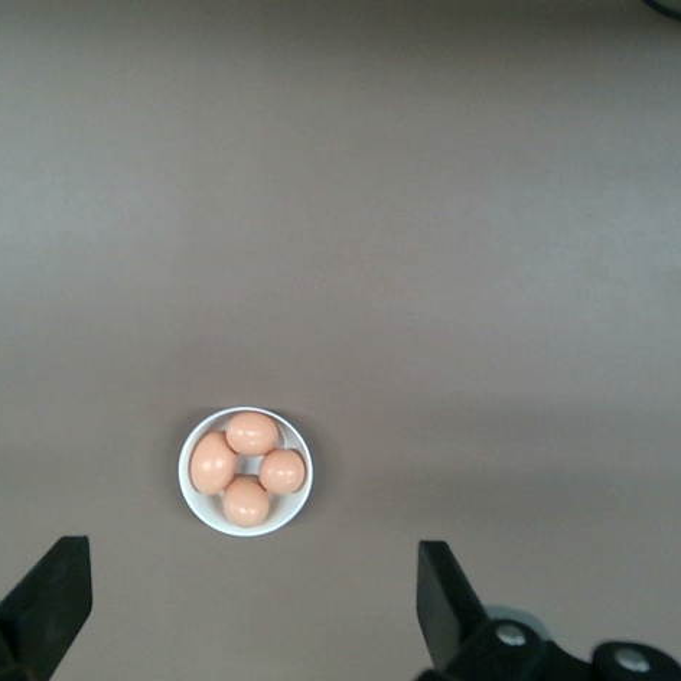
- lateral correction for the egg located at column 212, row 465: Left
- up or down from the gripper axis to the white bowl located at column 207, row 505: Down
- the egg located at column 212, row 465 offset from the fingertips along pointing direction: 0.330 meters
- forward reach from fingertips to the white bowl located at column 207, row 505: 0.338 meters
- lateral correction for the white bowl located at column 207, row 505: Left: 0.067 meters
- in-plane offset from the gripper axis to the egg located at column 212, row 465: Left: 0.060 meters, then down: 0.083 meters
